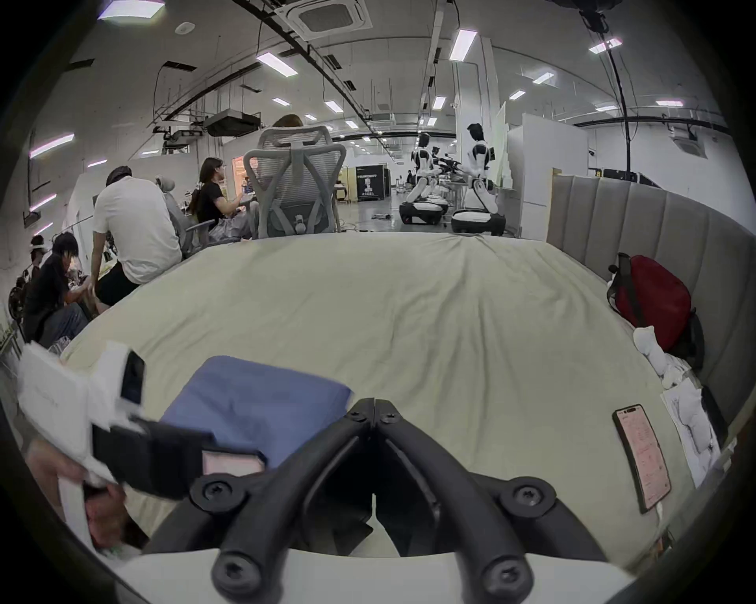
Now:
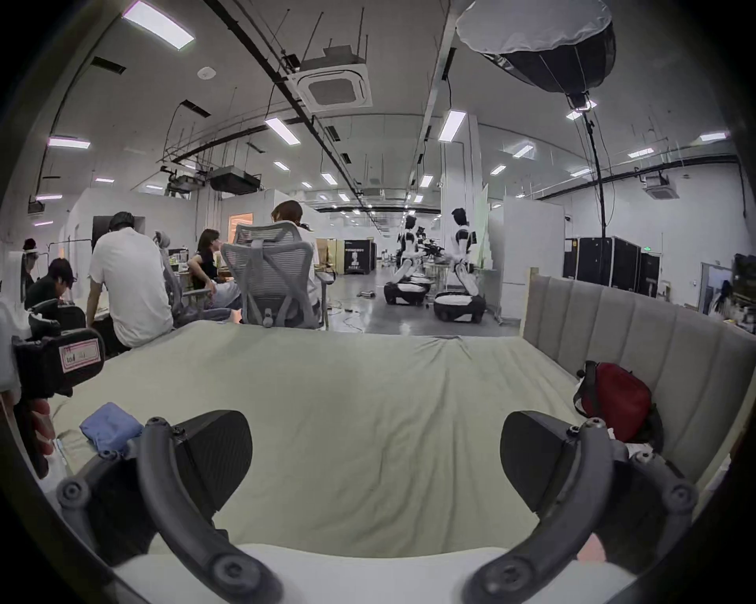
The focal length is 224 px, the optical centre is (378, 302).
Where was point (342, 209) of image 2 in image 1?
[351, 137]
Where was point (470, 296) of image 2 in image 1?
[489, 214]
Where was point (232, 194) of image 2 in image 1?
[233, 136]
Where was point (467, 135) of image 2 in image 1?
[480, 56]
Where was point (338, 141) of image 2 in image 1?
[339, 69]
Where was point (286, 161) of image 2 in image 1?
[285, 96]
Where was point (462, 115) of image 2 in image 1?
[473, 34]
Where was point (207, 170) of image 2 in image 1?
[202, 120]
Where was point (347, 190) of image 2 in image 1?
[354, 117]
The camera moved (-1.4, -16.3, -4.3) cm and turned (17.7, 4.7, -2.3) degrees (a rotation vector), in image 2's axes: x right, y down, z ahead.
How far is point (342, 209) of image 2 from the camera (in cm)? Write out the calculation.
Same point in image 1: (351, 137)
Lens distortion: too large to triangulate
Depth by eye ≈ 745.0 cm
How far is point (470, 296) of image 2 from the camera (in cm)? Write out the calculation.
Same point in image 1: (489, 214)
Lens distortion: too large to triangulate
Depth by eye ≈ 284.1 cm
